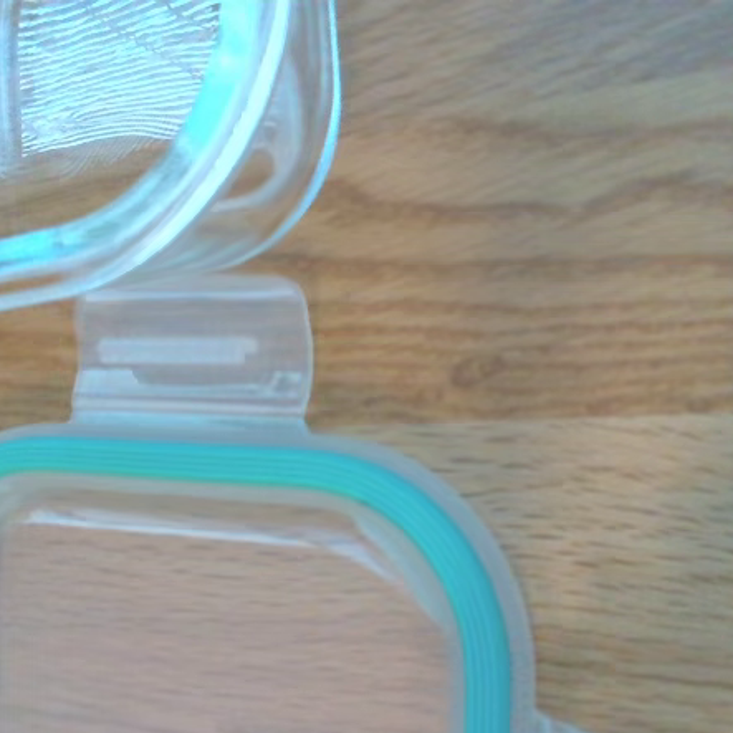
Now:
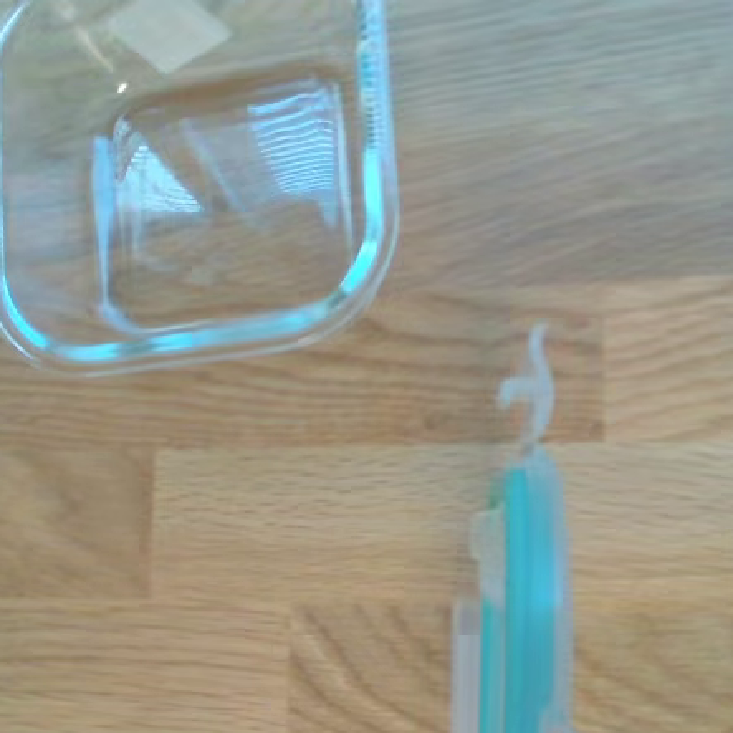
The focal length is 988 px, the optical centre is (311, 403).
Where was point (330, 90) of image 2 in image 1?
out of view
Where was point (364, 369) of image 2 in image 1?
[337, 278]
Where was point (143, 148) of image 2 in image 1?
out of view
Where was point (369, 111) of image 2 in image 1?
out of view
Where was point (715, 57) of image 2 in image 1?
out of view
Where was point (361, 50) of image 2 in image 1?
out of view
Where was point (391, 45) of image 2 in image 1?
out of view
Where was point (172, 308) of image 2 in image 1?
[25, 191]
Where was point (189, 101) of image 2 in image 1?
out of view
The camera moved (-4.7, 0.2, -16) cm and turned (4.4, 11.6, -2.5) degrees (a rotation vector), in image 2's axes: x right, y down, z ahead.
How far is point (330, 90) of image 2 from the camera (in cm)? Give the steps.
Same point in image 1: out of view, so can't triangulate
Depth by eye ≈ 34.5 cm
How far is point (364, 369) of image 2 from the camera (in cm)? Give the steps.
Same point in image 1: (337, 278)
Lens distortion: small
Corrected for the turn = (337, 278) rotated by (-4.4, -11.6, 2.5) degrees = (139, 350)
Disparity in x = 139 − 364 = -225 px
Pixels from centre = 139 − 311 = -172 px
Depth = (focal length × move right − pixels from centre × move ahead) ÷ disparity = (988 × (-4.7) − (-172) × (-16)) ÷ (-225) = (-4643.6 − 2752) ÷ (-225) = -7395.6 ÷ (-225) = 32.9 cm
